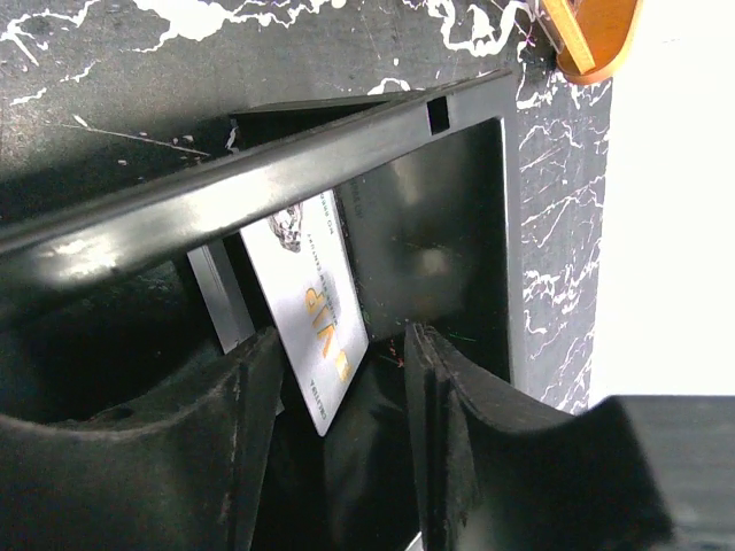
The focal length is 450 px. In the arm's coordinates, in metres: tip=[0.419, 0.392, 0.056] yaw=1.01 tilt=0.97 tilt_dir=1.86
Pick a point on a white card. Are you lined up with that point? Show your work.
White card: at (294, 246)
Where the gripper would land if lowered straight down: (304, 316)
Gap right in the picture ≈ -0.003 m
Gap up in the picture ≈ 0.025 m
Picture right, in the arm's axes = (cos(yaw), sin(yaw)) = (cos(1.01), sin(1.01)) = (0.532, 0.847)
Picture up, in the arm's axes = (-sin(yaw), cos(yaw)) = (-0.847, 0.532)
Move = gap right × picture right + gap up × picture up = -0.003 × (0.532, 0.847) + 0.025 × (-0.847, 0.532) = (-0.023, 0.011) m
Goal = tip + move = (0.419, 0.392) + (-0.023, 0.011) = (0.396, 0.403) m
Distance to move = √((-0.023)² + 0.011²) = 0.025 m
Lined up (within 0.02 m)? 0.025 ≥ 0.02, so no
